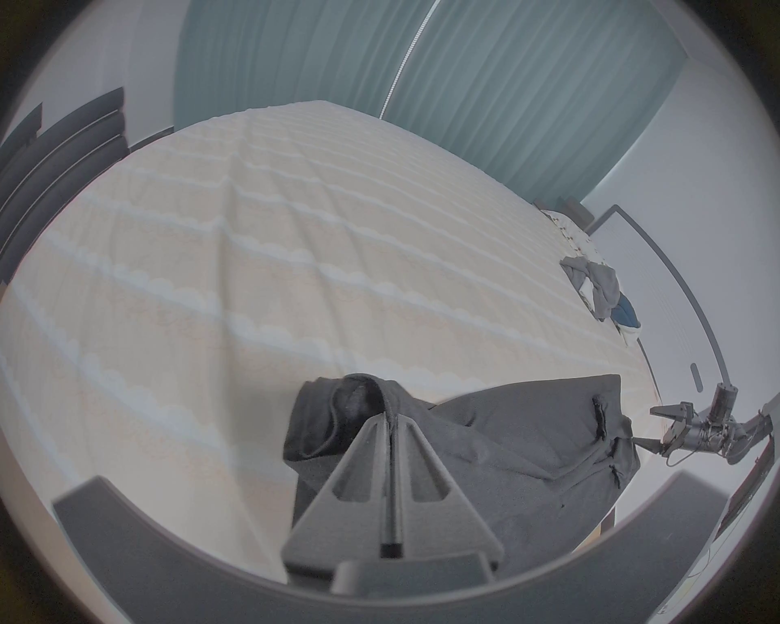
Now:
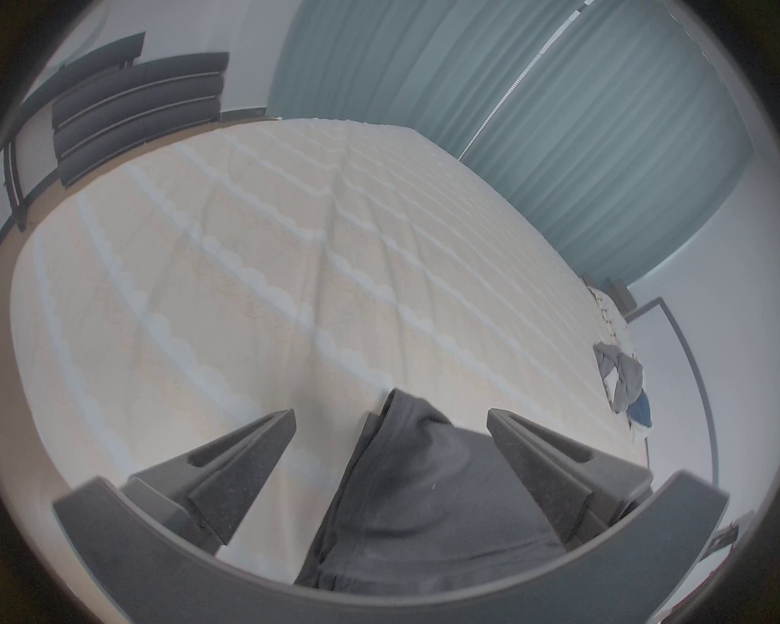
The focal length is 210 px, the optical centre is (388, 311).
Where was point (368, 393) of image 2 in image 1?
[301, 365]
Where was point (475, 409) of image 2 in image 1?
[437, 350]
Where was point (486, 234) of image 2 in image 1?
[416, 177]
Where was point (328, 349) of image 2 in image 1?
[246, 331]
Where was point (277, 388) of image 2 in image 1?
[202, 388]
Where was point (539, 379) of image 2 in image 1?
[506, 303]
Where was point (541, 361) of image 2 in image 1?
[504, 285]
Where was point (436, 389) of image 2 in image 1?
[383, 341]
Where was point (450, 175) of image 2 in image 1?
[369, 132]
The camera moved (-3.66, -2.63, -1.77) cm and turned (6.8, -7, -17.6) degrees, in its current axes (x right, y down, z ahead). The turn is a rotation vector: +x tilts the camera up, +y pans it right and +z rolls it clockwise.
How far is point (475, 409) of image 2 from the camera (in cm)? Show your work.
Match in image 1: (437, 350)
Lens distortion: too large to triangulate
Estimated depth ≈ 18.7 cm
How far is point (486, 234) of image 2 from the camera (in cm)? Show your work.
Match in image 1: (416, 177)
Lens distortion: too large to triangulate
Estimated depth ≈ 45.0 cm
